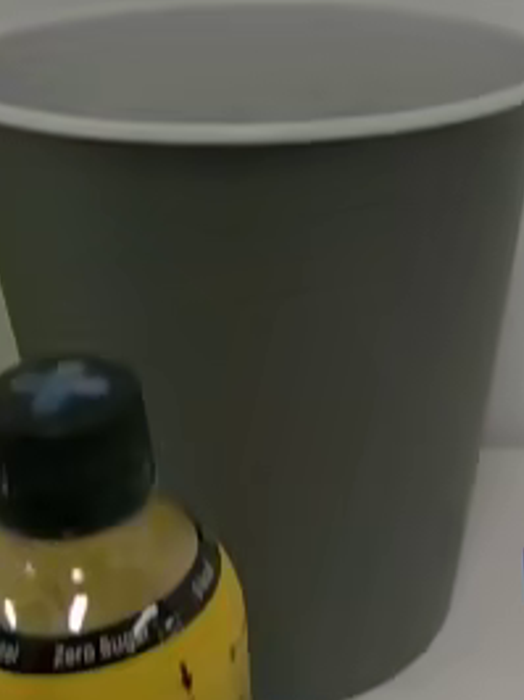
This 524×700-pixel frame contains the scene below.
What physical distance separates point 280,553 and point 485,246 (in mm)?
121

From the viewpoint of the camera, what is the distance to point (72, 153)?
0.28 metres

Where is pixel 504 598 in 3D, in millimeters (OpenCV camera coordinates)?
(103, 106, 435)

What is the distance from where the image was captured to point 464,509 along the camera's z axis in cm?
40.1

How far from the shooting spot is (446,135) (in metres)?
0.28

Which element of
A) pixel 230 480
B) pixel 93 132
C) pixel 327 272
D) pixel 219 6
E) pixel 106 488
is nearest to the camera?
pixel 106 488

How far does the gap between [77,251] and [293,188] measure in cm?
6.6

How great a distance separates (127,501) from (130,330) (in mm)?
115

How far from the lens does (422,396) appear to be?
332 mm

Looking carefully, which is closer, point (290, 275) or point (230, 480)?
point (290, 275)

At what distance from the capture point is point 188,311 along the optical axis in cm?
29.4

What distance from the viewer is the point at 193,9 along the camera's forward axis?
42.6 cm

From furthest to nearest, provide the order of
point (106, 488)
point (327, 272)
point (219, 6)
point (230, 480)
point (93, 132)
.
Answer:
point (219, 6), point (230, 480), point (327, 272), point (93, 132), point (106, 488)

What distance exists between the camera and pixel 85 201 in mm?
282

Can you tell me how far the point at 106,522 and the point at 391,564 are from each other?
0.19 m

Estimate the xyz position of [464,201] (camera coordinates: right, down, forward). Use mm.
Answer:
(60, -44, 299)

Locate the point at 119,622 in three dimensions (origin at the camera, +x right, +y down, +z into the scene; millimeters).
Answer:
(-26, 50, 193)

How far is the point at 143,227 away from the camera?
0.922ft

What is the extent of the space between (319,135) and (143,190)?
4.9cm

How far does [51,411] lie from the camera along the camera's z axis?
187 millimetres

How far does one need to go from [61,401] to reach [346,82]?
10.98 inches

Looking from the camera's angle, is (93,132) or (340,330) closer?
(93,132)

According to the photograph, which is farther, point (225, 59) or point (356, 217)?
point (225, 59)
